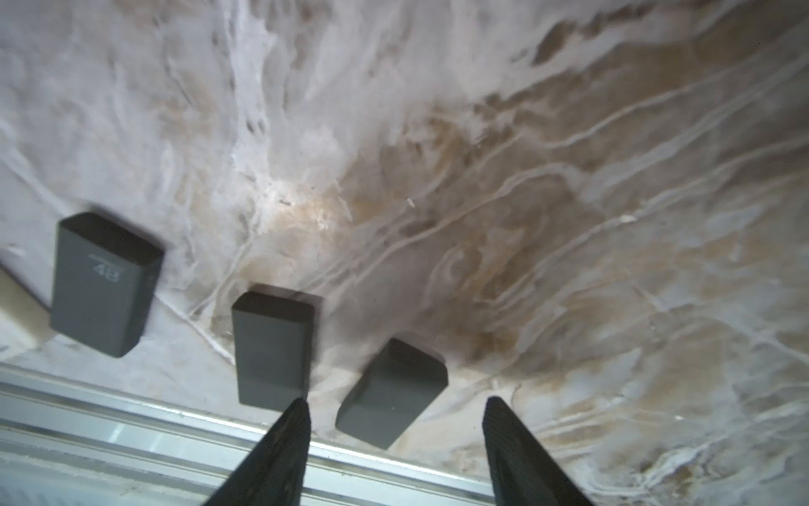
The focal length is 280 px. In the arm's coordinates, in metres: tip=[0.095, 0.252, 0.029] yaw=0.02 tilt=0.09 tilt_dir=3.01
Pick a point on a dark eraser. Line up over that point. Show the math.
Dark eraser: pixel (389, 394)
Where the gripper would land: (402, 392)
Offset right in the picture: about -0.005 m
Offset up in the picture: about -0.002 m
Picture right, in the arm's axes = (cos(yaw), sin(yaw)) = (cos(0.02), sin(0.02)) = (1.000, 0.020)
Picture up, in the arm's axes = (-sin(yaw), cos(yaw)) = (-0.020, 1.000)
Move = offset right * picture right + offset up * picture up = -0.005 * (1.000, 0.020) + (-0.002) * (-0.020, 1.000) = (-0.005, -0.002) m
New position = tip + move = (0.095, 0.252) + (-0.005, -0.002) = (0.090, 0.250) m
Distance to move = sqrt((-0.005)^2 + (-0.002)^2) = 0.005 m
Lined up before moving (within 0.02 m)? 0.005 < 0.02, so yes
